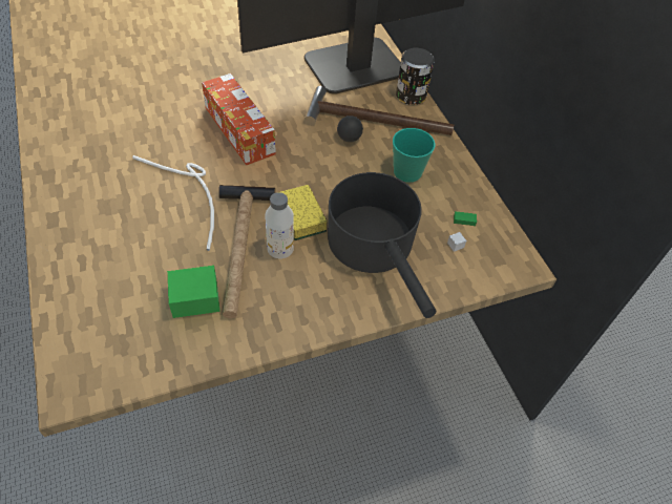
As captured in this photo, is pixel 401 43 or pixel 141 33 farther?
pixel 401 43

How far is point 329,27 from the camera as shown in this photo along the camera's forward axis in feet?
4.57

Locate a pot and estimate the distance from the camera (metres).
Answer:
[377, 219], 1.208 metres

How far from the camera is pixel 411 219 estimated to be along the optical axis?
1175 millimetres

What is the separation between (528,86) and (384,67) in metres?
0.35

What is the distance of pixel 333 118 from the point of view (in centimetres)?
139.2

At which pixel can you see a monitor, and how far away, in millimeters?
(330, 19), 1376 millimeters

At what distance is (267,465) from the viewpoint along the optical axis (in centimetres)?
174.7

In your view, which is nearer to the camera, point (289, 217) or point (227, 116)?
point (289, 217)

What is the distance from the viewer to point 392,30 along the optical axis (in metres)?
2.14

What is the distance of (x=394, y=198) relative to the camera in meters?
1.19

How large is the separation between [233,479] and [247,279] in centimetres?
85.8

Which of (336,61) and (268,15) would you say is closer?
(268,15)

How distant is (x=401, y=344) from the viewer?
2.01m

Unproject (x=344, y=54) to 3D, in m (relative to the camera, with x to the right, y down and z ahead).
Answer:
(0.022, -0.495, 1.527)

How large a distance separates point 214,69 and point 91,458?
3.715ft

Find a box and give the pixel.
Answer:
(238, 119)

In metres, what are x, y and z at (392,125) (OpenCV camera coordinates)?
(0.128, -0.288, 1.387)

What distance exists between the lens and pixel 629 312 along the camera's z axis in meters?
2.13

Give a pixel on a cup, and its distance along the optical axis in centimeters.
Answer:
(415, 147), 128.5 centimeters

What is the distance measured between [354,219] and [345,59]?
0.52 meters
